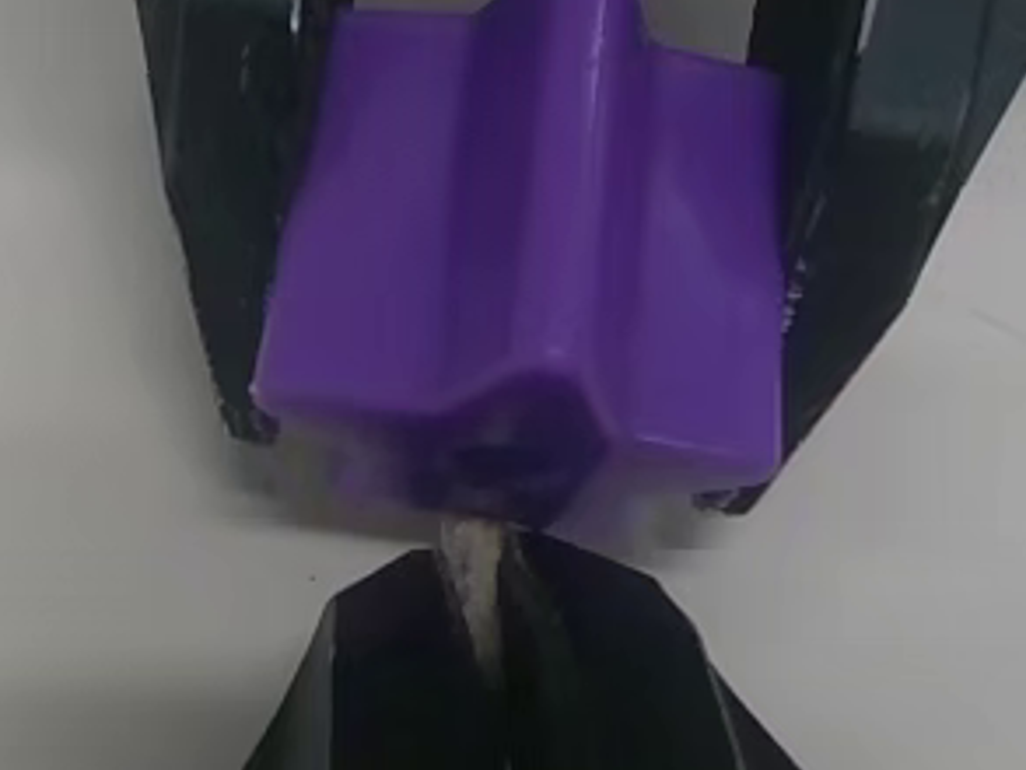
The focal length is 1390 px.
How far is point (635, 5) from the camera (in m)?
0.09
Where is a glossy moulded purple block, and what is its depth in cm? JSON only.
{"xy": [520, 271], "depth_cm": 7.8}
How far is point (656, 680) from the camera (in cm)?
7.9
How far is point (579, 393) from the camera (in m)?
0.08
